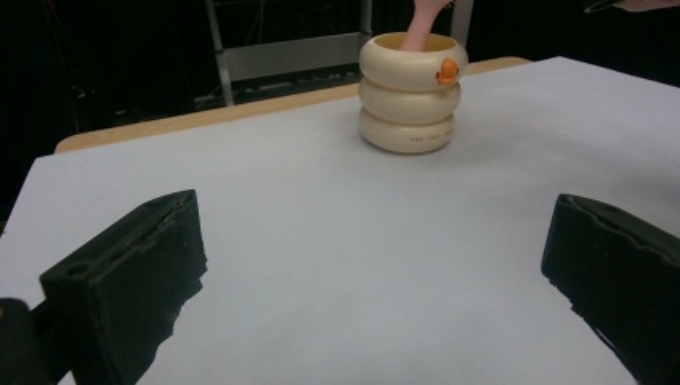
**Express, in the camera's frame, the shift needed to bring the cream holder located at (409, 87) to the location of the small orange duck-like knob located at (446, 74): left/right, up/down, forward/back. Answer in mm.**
30 mm to the right / 9 mm up / 9 mm back

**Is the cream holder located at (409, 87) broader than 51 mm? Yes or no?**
Yes

